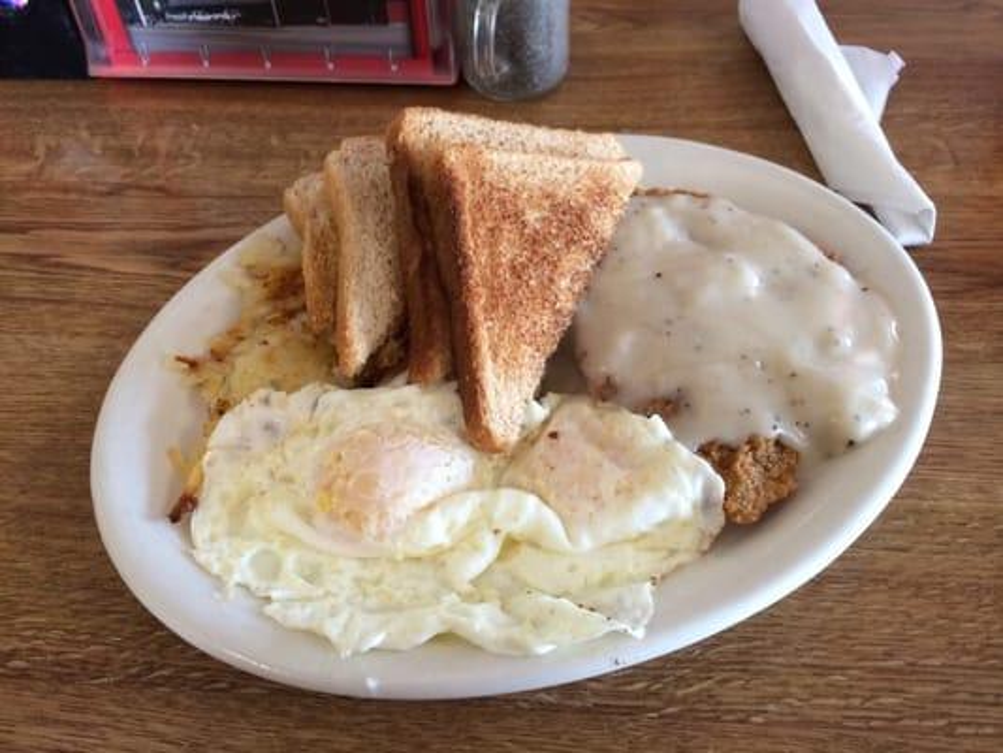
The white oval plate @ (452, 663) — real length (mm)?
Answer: 277 mm
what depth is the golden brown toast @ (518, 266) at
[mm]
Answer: 609 mm
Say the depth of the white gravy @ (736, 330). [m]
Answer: 0.584 m
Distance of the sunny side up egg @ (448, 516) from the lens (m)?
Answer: 0.537 m
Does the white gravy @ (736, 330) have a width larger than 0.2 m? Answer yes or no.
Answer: No
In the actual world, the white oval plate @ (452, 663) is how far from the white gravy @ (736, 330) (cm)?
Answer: 16.1 cm
